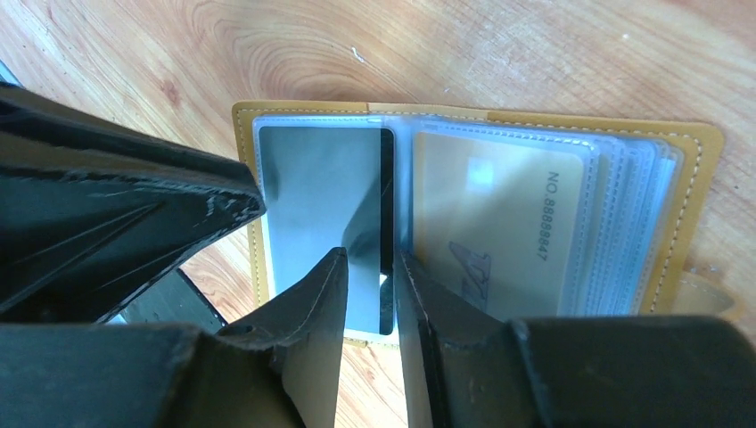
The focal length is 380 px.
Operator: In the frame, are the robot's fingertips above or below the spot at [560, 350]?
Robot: above
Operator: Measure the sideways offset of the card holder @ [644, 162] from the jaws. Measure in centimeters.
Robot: 7.9 cm right
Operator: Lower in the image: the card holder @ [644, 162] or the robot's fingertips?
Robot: the robot's fingertips
